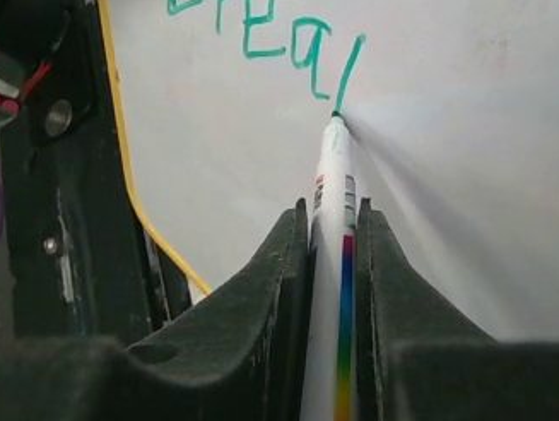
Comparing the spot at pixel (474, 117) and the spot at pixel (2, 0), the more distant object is the spot at pixel (2, 0).
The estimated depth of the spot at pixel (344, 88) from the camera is 7.6 in.
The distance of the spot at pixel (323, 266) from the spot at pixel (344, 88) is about 3.2 in.
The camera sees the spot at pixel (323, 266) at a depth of 4.9 in.
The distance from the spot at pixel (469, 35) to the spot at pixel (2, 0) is 18.1 in.
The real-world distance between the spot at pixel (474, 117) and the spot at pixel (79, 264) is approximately 15.6 in.
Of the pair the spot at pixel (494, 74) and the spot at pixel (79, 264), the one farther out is the spot at pixel (79, 264).
